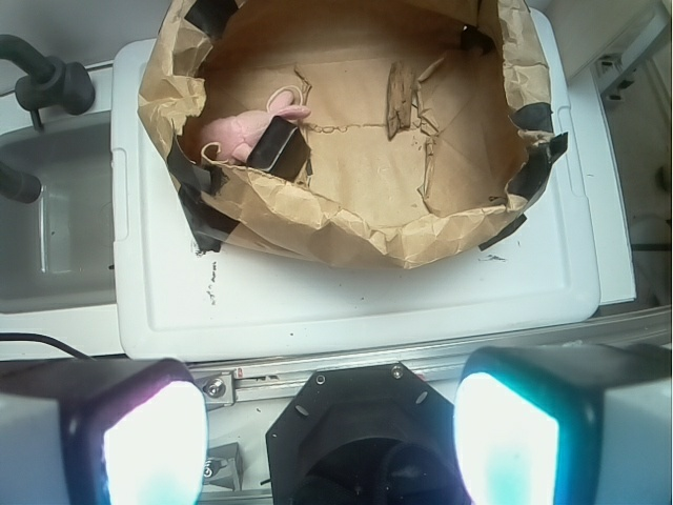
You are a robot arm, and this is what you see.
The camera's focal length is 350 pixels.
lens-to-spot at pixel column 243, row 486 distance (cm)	27
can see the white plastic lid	1
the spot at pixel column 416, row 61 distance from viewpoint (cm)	30
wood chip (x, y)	column 401, row 99
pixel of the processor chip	No processor chip visible
